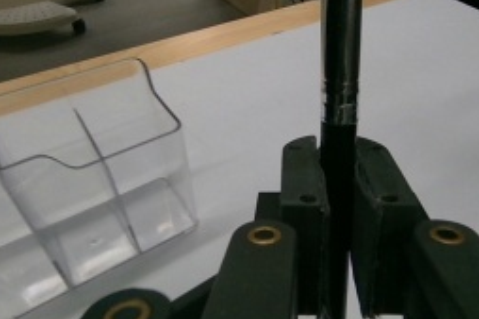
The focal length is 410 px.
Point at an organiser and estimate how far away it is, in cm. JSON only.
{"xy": [40, 187], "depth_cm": 18.8}
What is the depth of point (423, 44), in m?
0.481
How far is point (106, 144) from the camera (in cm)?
25.6
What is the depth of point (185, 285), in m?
0.244
